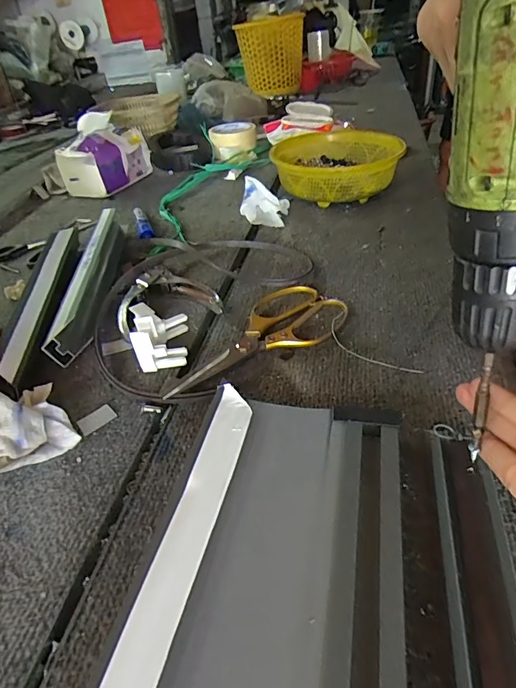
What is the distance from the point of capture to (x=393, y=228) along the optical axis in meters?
0.585

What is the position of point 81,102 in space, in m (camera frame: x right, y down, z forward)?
(-0.953, -1.305, 2.362)

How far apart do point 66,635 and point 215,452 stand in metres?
0.121

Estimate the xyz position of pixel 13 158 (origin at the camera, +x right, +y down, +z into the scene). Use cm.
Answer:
(-97.8, -74.4, 174.9)

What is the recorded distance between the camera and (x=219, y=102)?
1.146 m

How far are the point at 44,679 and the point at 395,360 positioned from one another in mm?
313

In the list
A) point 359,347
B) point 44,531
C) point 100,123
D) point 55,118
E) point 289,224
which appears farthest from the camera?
point 55,118

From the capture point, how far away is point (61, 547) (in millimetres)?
264

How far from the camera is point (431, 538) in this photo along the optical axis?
0.256 metres

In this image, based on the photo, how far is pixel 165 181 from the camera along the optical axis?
83.0cm

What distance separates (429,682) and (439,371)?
0.221 meters

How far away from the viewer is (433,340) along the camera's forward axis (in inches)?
15.53

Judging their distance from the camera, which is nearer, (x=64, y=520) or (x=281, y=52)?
(x=64, y=520)

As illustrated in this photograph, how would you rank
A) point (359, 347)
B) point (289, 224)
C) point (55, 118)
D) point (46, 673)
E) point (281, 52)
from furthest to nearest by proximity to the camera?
point (55, 118)
point (281, 52)
point (289, 224)
point (359, 347)
point (46, 673)

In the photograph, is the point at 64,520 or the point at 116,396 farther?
the point at 116,396

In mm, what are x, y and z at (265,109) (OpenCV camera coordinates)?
(20, -633, 1181)

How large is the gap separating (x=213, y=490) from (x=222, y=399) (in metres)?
0.070

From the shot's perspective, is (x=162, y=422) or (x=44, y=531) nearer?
(x=44, y=531)

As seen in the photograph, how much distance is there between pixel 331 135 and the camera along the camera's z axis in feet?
2.421

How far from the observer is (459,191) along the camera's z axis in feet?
0.597

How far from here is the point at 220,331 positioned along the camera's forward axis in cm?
42.7

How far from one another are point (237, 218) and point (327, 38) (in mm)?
1286

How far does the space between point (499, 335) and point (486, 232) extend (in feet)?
0.167
